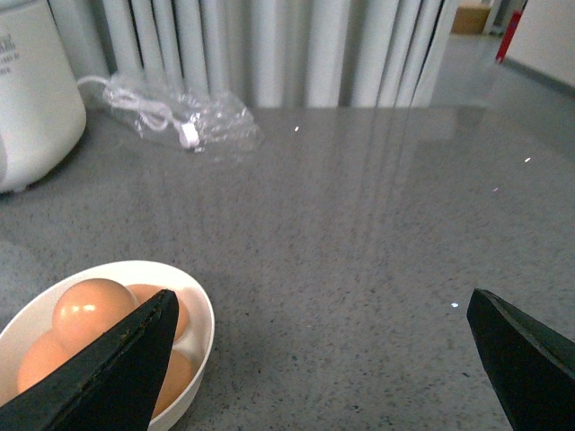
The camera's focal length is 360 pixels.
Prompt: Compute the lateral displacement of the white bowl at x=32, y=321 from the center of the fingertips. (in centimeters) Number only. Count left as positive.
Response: 16

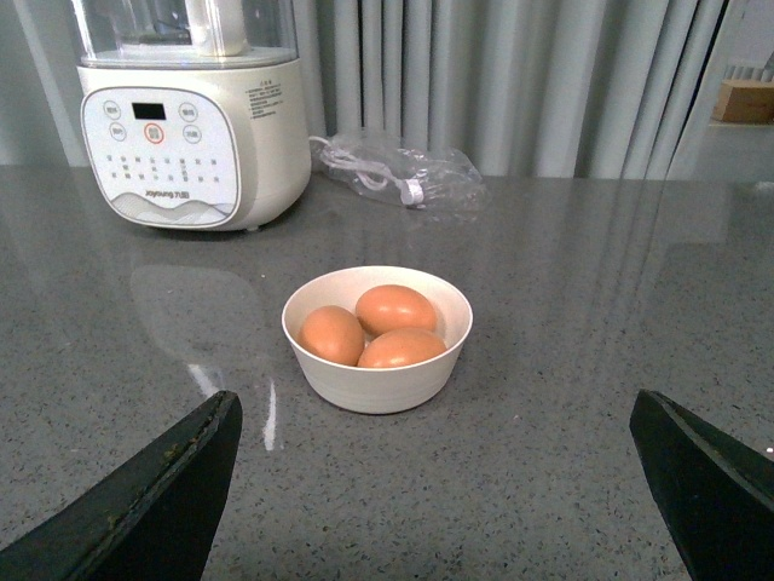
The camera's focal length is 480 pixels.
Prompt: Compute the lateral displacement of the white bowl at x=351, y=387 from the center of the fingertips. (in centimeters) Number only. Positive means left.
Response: 3

